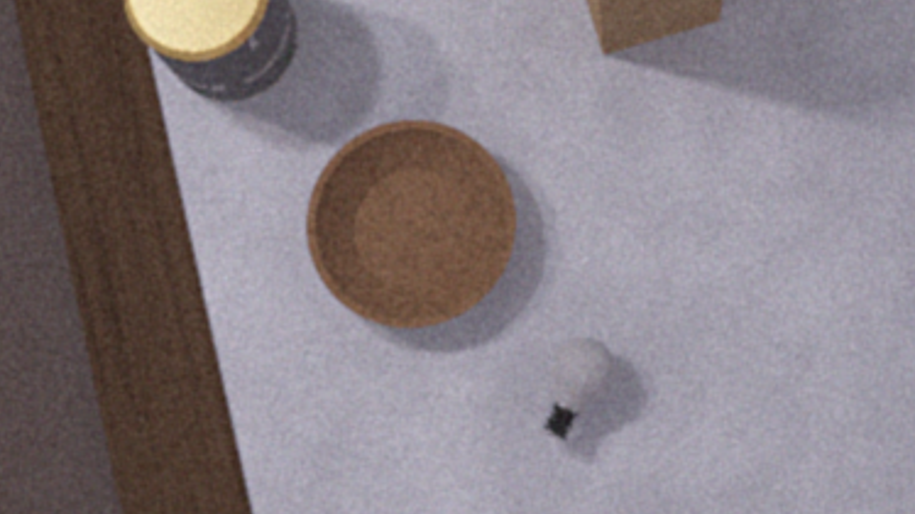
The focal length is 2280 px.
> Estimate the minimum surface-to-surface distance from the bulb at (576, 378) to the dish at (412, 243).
4.7 cm
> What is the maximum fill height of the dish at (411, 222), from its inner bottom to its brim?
2.3 cm
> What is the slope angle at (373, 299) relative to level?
51 degrees
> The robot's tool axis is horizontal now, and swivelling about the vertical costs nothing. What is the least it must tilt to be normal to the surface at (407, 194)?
90 degrees
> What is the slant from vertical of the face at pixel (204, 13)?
90 degrees
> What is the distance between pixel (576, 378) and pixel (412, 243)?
12.0 cm
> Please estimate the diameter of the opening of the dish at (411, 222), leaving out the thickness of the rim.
10.2 cm
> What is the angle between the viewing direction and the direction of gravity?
9 degrees
